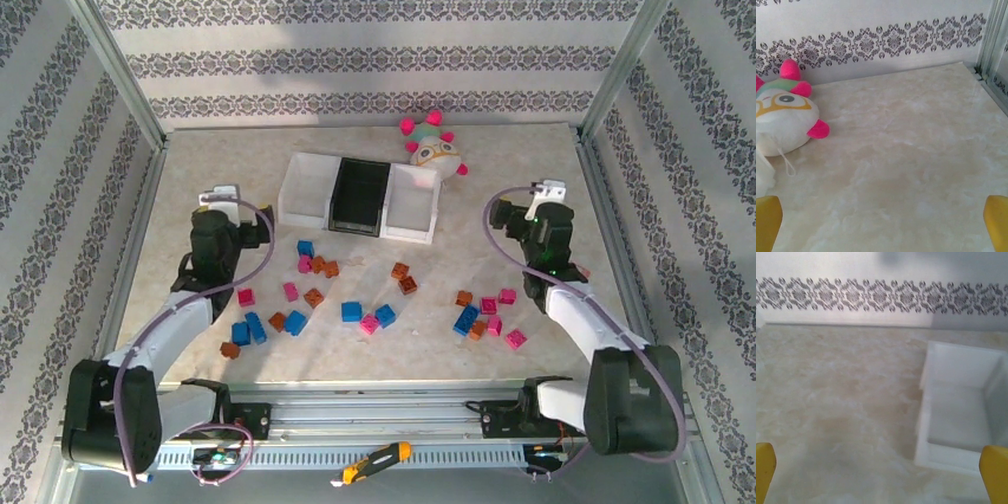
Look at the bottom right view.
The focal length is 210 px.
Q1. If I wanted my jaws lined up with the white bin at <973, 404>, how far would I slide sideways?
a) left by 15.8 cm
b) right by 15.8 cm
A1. b

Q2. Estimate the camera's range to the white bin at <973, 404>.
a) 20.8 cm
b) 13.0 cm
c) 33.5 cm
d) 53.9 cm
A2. c

